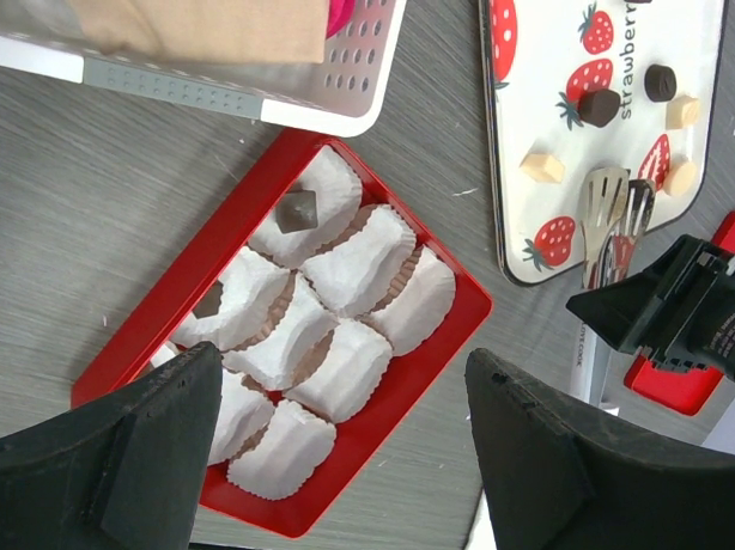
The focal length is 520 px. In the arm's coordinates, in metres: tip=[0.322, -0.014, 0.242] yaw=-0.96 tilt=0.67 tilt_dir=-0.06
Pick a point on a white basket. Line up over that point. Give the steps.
White basket: at (196, 86)
Spot straight below the gripper: (192, 207)
Error right in the image ≈ -0.006 m
Error up in the image ≈ 0.073 m
Image right, in the arm's axes = (cos(yaw), sin(yaw)) = (cos(-0.96), sin(-0.96)) = (0.574, -0.819)
Image up, in the arm's axes = (-sin(yaw), cos(yaw)) = (0.819, 0.574)
Move = error right * image right + error up * image up = -0.006 * (0.574, -0.819) + 0.073 * (0.819, 0.574) = (0.056, 0.047) m
New position = tip + move = (0.322, -0.014) + (0.056, 0.047) = (0.378, 0.033) m
Length of the move = sqrt(0.056^2 + 0.047^2) = 0.073 m
Lined up already (within 0.02 m)? 0.073 >= 0.02, so no
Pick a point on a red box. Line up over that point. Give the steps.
Red box: at (289, 514)
Spot straight below the gripper: (192, 207)
Error right in the image ≈ 0.045 m
Error up in the image ≈ -0.251 m
Image right, in the arm's axes = (cos(yaw), sin(yaw)) = (cos(-0.96), sin(-0.96)) = (0.574, -0.819)
Image up, in the arm's axes = (-sin(yaw), cos(yaw)) = (0.819, 0.574)
Move = error right * image right + error up * image up = 0.045 * (0.574, -0.819) + (-0.251) * (0.819, 0.574) = (-0.180, -0.181) m
New position = tip + move = (0.322, -0.014) + (-0.180, -0.181) = (0.142, -0.195) m
Length of the move = sqrt((-0.180)^2 + (-0.181)^2) = 0.255 m
Lined up already (within 0.02 m)? 0.255 >= 0.02, so no
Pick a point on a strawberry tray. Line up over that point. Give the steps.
Strawberry tray: at (571, 50)
Spot straight below the gripper: (192, 207)
Error right in the image ≈ 0.311 m
Error up in the image ≈ 0.104 m
Image right, in the arm's axes = (cos(yaw), sin(yaw)) = (cos(-0.96), sin(-0.96)) = (0.574, -0.819)
Image up, in the arm's axes = (-sin(yaw), cos(yaw)) = (0.819, 0.574)
Move = error right * image right + error up * image up = 0.311 * (0.574, -0.819) + 0.104 * (0.819, 0.574) = (0.264, -0.195) m
New position = tip + move = (0.322, -0.014) + (0.264, -0.195) = (0.586, -0.209) m
Length of the move = sqrt(0.264^2 + (-0.195)^2) = 0.328 m
Lined up already (within 0.02 m)? 0.328 >= 0.02, so no
